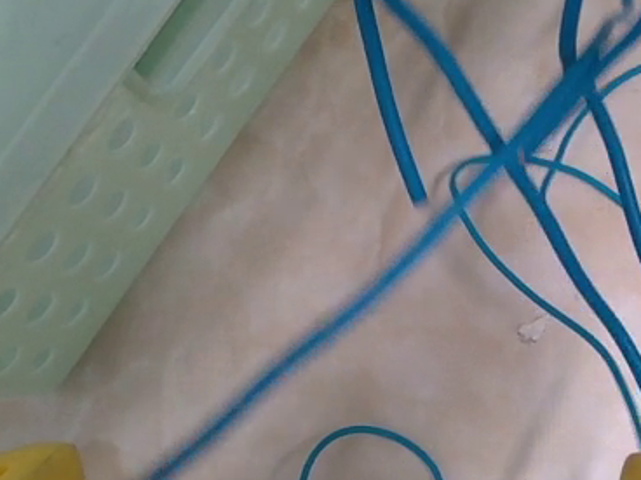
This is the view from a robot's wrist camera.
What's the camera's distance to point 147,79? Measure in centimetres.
13.3
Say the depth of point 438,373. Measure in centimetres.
17.8
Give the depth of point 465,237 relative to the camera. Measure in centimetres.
18.3
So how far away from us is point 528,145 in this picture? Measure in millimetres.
185
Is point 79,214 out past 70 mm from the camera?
Yep
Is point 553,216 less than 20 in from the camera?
Yep
